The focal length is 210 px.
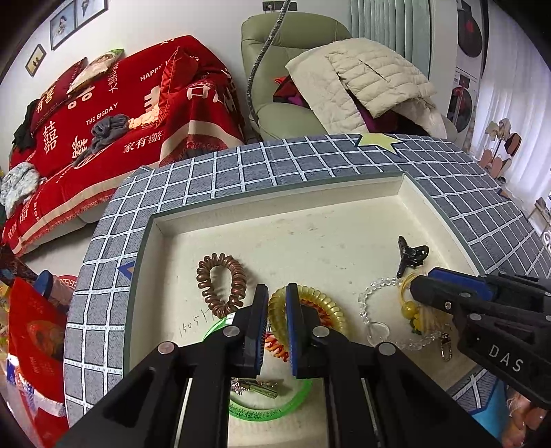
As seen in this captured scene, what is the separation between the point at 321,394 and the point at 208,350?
95 mm

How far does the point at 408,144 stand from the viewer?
0.335 meters

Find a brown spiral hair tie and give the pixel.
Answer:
(221, 279)

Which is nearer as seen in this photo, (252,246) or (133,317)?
(133,317)

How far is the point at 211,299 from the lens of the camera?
15.0cm

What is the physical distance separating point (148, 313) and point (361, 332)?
0.549 ft

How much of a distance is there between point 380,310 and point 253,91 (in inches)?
39.20

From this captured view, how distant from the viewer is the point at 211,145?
731mm

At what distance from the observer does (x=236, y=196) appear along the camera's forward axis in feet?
0.651

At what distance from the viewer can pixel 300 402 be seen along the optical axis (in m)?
0.095

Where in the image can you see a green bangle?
[268,413]

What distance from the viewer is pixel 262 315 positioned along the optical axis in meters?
0.090

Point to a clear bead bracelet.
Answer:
[375,299]

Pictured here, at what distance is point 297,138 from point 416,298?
311mm

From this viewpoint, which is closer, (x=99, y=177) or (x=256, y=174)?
(x=256, y=174)

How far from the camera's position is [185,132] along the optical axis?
0.673m

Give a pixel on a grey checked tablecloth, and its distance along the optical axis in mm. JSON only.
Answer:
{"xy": [241, 165], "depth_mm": 296}

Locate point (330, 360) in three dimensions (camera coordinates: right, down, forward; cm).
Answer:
(1.8, 4.2, 6.1)

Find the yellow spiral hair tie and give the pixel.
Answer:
[328, 303]

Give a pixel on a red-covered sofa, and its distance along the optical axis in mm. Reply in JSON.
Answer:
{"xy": [121, 113], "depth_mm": 920}

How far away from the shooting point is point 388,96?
42.7 centimetres

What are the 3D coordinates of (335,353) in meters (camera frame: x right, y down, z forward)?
(0.020, 0.041, 0.064)

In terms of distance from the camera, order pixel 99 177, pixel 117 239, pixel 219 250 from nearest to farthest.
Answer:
pixel 219 250 → pixel 117 239 → pixel 99 177
